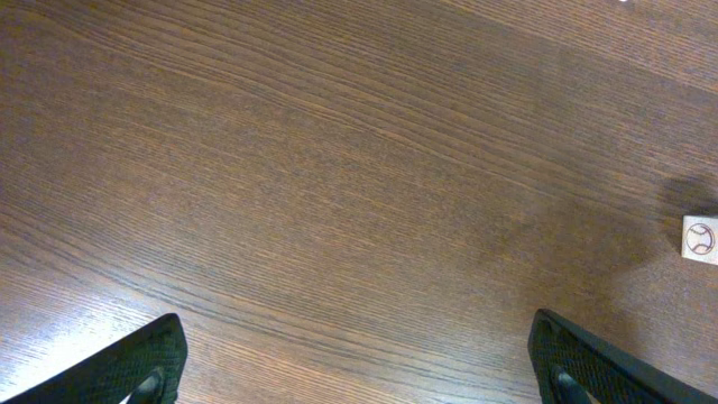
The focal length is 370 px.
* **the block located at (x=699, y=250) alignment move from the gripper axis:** 0.234 m to the right; 0.067 m down
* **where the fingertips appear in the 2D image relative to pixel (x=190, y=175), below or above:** below
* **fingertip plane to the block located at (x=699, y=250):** 0.138 m
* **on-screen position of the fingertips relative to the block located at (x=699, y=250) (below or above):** below
